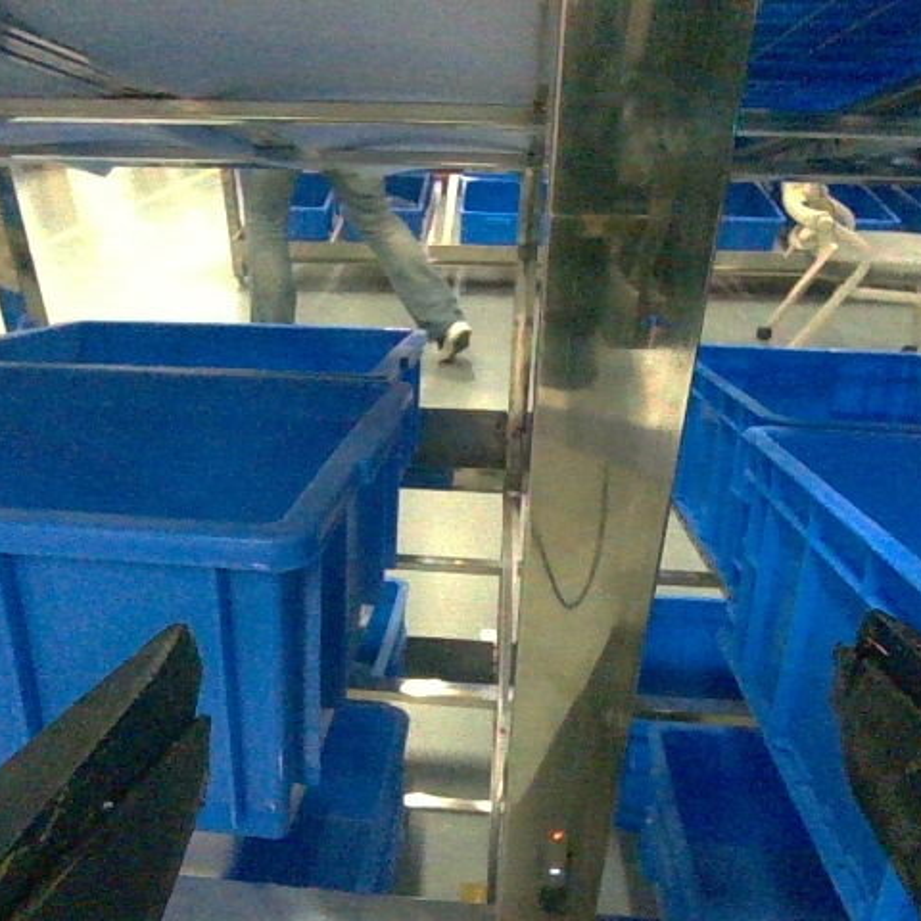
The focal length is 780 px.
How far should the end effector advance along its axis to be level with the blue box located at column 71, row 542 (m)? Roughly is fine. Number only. 0.20
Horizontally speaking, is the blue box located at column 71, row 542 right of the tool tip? No
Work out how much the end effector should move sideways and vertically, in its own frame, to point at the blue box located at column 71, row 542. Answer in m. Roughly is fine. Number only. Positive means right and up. -0.17, -0.12
